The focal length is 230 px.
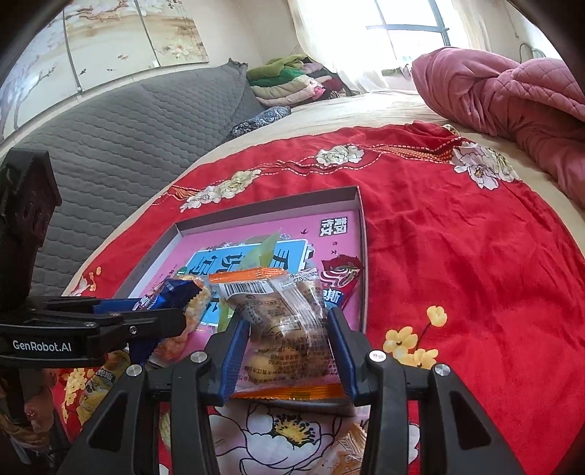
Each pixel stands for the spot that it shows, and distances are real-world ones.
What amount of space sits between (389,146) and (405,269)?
300mm

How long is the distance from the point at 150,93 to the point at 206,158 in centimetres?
51.0

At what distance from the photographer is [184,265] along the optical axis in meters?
0.288

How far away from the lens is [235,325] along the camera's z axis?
99mm

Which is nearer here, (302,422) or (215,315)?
(302,422)

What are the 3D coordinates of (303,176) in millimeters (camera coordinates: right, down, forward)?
(22, -134, 363)

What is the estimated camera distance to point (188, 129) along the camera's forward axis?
923 mm

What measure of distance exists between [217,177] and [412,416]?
605 millimetres

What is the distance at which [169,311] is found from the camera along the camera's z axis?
121 millimetres

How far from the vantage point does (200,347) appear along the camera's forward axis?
6.83 inches

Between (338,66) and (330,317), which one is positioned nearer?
(330,317)

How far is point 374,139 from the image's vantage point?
0.399 meters

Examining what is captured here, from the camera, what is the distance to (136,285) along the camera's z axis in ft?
0.883

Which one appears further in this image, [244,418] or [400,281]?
[400,281]

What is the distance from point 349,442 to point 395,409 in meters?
0.068

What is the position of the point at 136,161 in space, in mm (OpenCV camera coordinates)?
(-617, -379, 689)

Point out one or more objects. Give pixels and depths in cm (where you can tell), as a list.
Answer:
- red snack stick (340,280): 15.7 cm
- pink quilt (512,95)

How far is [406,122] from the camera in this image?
1.691ft
